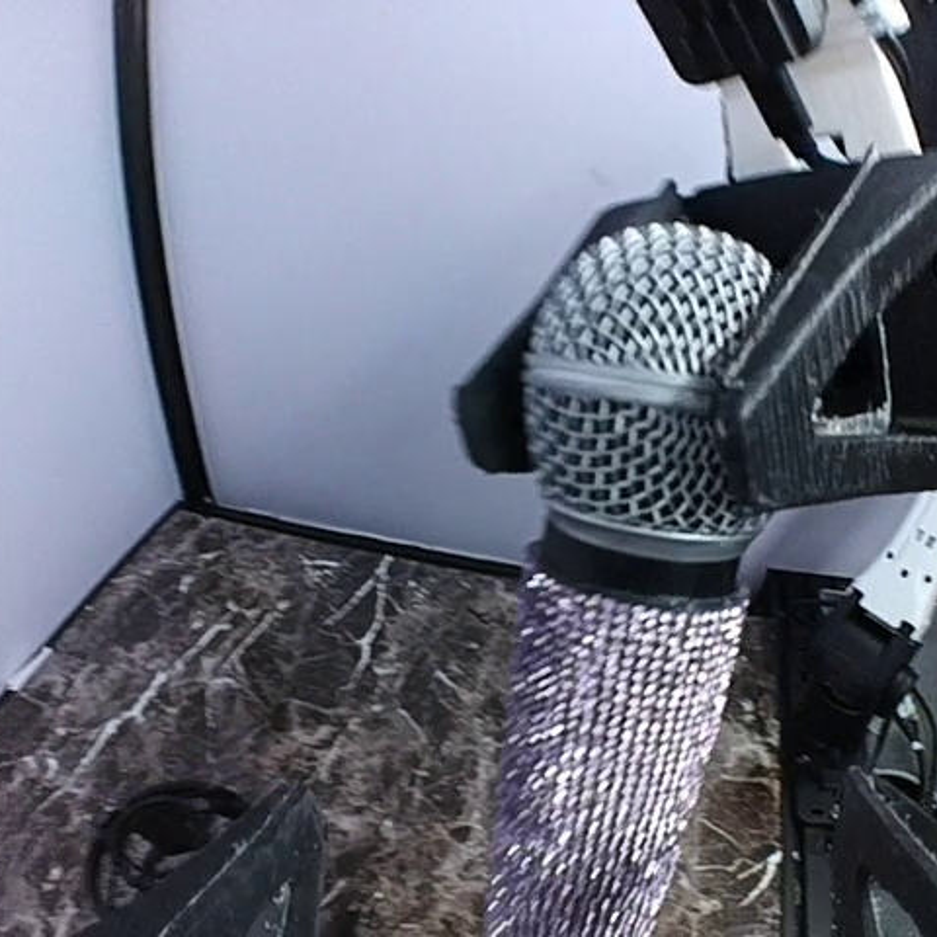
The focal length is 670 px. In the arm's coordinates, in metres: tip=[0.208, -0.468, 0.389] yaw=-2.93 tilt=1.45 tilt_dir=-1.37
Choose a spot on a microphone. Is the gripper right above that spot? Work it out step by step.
Microphone: pixel (633, 604)
Spot straight below the gripper: (568, 900)
Offset right in the image ≈ 0.006 m
Offset up in the image ≈ 0.024 m
Image right, in the arm's axes = (cos(yaw), sin(yaw)) = (cos(-2.93), sin(-2.93)) = (-0.978, -0.210)
Image up, in the arm's axes = (-sin(yaw), cos(yaw)) = (0.210, -0.978)
Move = offset right × image right + offset up × image up = 0.006 × (-0.978, -0.210) + 0.024 × (0.210, -0.978) = (-0.001, -0.025) m
Goal = tip + move = (0.208, -0.468) + (-0.001, -0.025) = (0.207, -0.493) m
Distance to move = √((-0.001)² + (-0.025)²) = 0.025 m
Lined up (within 0.02 m)? 0.025 ≥ 0.02, so no
